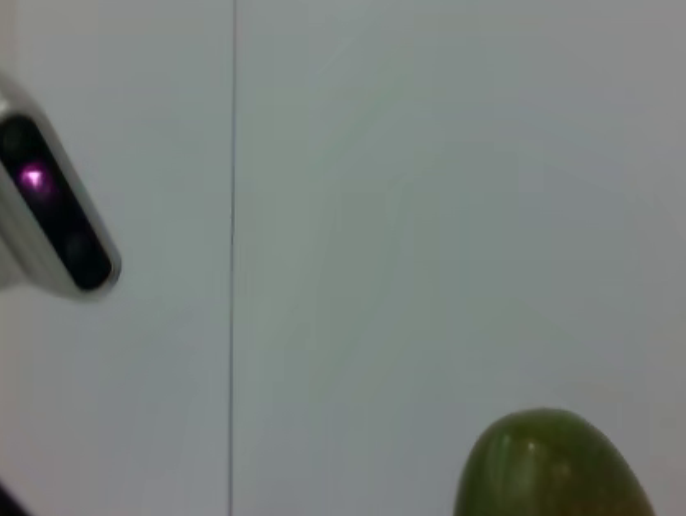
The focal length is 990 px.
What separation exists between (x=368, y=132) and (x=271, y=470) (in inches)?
8.19

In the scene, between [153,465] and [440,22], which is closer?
[440,22]

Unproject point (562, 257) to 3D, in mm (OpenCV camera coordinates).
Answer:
(93, 0, 427)

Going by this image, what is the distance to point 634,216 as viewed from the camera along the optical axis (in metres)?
0.400

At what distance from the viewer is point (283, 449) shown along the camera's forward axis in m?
0.580

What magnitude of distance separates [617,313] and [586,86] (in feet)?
0.320

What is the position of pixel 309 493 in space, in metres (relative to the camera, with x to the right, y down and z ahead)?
(-0.019, 0.132, 0.556)

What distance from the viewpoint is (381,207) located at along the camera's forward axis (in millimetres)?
526

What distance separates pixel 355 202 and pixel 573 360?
17.1cm

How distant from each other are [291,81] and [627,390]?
0.977 feet

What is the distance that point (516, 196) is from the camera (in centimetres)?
45.1

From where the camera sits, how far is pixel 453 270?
0.478 meters

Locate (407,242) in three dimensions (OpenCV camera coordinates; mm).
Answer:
(33, -8, 507)

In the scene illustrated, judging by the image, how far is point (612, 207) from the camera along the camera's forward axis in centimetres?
40.8

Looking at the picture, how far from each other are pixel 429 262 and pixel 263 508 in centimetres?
19.9

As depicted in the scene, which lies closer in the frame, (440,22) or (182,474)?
(440,22)

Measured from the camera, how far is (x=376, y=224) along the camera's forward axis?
1.729 feet

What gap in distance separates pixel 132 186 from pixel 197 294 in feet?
0.449

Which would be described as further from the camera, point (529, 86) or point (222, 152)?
point (222, 152)

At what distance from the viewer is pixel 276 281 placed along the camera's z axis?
0.598m

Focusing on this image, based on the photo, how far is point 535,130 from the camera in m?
0.446
